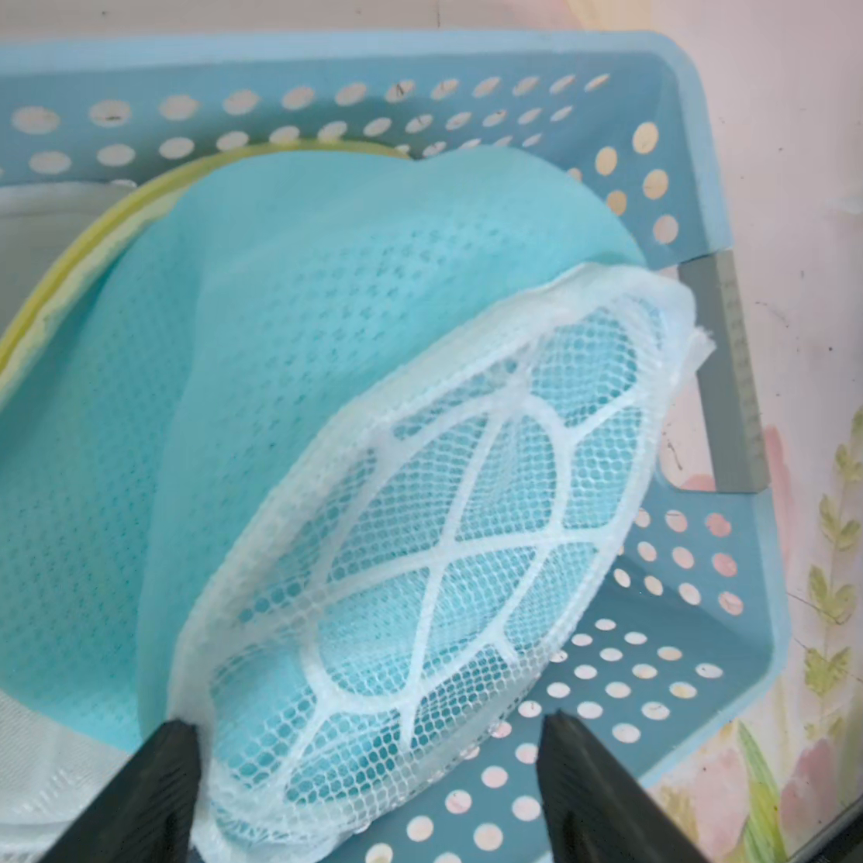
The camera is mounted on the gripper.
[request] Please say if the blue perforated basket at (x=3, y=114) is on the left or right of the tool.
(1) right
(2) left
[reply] 2
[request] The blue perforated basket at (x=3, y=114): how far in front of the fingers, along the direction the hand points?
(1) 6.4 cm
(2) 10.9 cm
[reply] 1
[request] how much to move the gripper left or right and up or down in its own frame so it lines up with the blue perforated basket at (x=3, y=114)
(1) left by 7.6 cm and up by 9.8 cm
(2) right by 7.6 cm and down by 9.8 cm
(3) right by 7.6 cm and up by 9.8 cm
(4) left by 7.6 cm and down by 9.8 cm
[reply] 1
